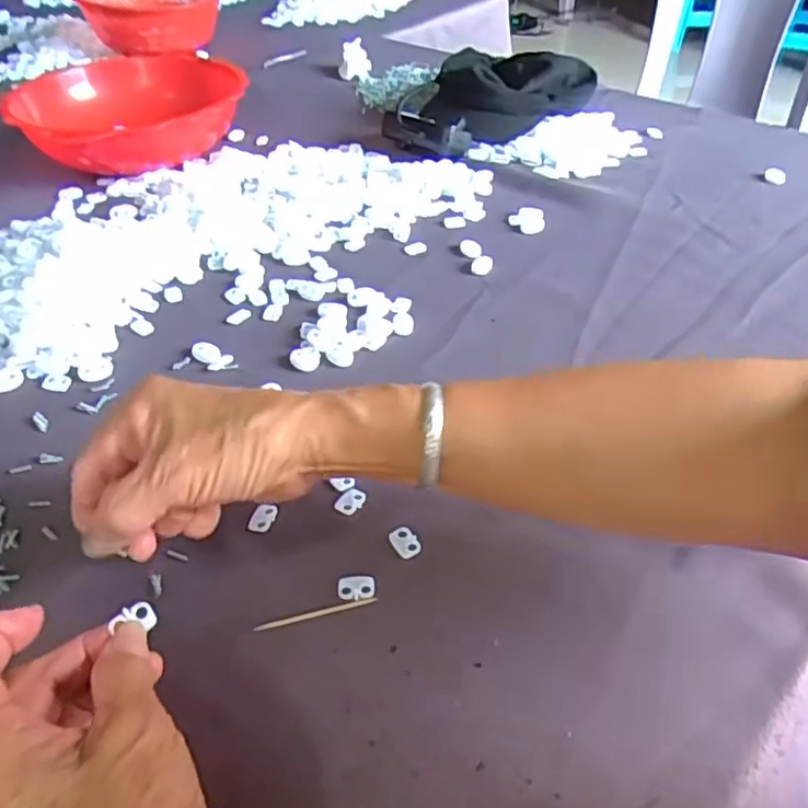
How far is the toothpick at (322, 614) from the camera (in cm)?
34.3
